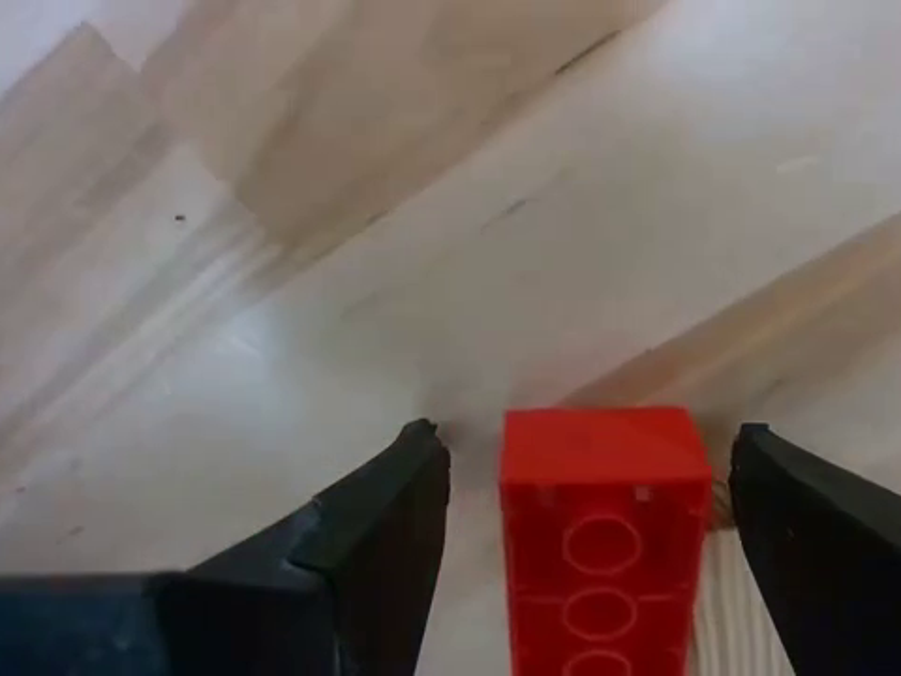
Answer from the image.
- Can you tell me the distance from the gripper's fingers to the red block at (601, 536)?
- 1.9 cm
